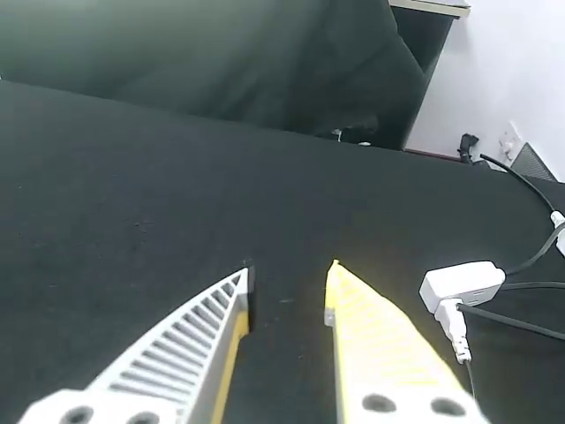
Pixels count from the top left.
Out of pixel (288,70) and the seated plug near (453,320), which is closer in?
seated plug near (453,320)

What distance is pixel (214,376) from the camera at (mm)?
90

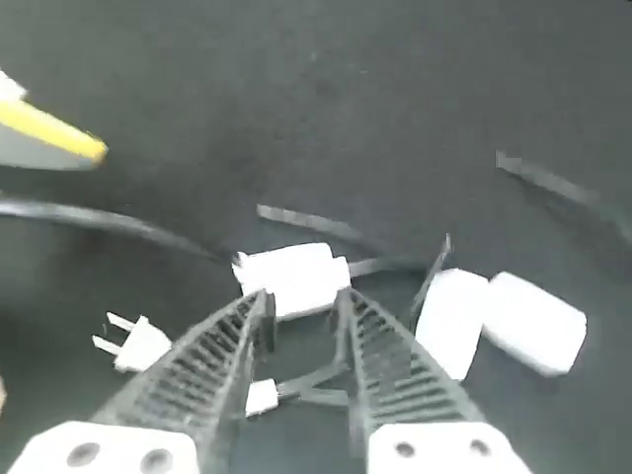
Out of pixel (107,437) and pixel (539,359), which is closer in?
pixel (107,437)

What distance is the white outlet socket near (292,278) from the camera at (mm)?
229

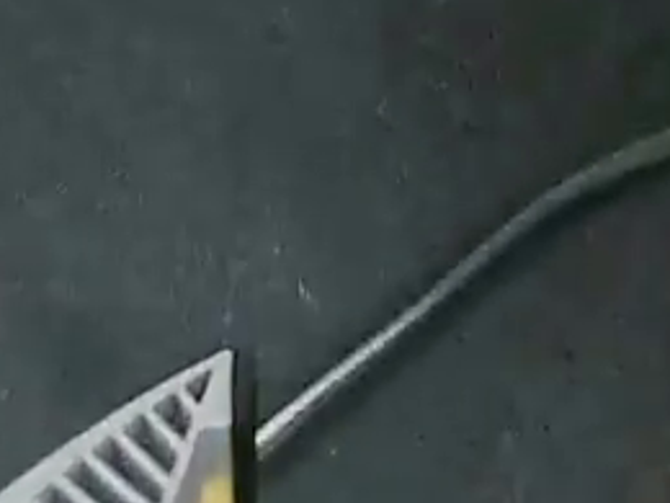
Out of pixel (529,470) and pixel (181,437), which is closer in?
pixel (181,437)

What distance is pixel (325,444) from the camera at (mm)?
185

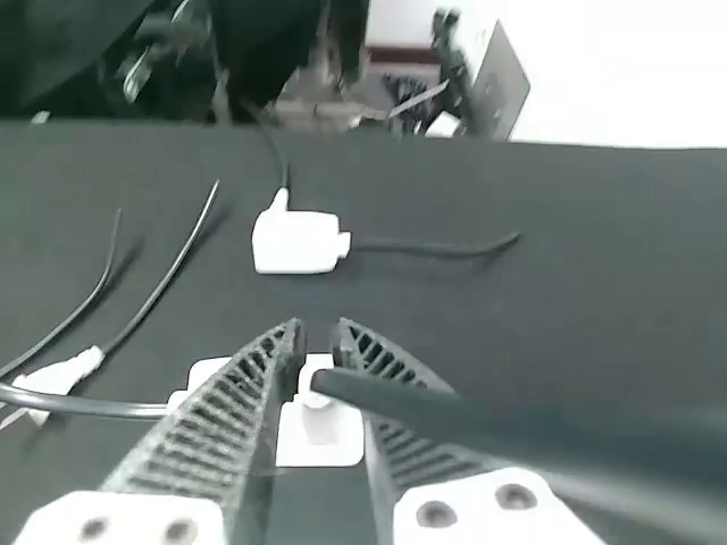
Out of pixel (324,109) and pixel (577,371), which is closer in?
pixel (577,371)

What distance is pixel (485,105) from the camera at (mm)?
1310

